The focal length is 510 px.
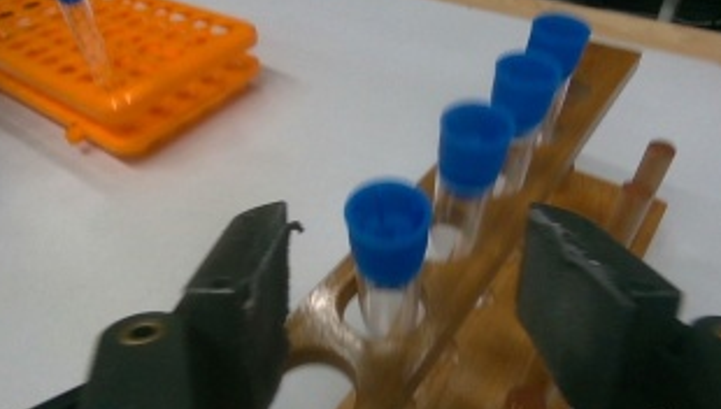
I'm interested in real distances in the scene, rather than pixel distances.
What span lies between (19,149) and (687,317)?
401mm

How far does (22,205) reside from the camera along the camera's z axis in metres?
0.30

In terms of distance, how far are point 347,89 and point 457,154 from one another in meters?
0.27

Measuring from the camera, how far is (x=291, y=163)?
31.1cm

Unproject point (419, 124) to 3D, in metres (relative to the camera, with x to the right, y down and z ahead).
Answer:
(0.039, -0.052, 0.331)

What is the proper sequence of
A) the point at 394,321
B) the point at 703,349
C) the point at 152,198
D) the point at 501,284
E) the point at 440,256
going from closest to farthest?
the point at 703,349
the point at 394,321
the point at 440,256
the point at 501,284
the point at 152,198

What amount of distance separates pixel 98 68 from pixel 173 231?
0.10 metres

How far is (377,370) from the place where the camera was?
0.12 m

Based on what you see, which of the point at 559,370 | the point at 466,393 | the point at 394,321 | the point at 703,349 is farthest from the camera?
the point at 466,393

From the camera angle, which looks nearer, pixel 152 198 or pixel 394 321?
pixel 394 321

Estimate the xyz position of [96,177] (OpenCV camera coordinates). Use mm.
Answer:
(-164, -17, 312)

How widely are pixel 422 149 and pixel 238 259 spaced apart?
24.5 cm

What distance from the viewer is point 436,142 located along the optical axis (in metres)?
0.32

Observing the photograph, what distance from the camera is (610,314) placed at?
0.229 feet

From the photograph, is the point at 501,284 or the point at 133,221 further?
the point at 133,221

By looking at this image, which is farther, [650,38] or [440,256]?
[650,38]

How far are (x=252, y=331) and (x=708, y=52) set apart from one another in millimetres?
474

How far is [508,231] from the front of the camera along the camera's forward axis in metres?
0.14

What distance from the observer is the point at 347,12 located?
46.6 cm

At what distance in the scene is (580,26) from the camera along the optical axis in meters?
0.14

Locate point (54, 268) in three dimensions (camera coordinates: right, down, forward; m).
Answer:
(-0.159, 0.033, 0.259)

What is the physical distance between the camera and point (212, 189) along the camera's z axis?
29.7 cm
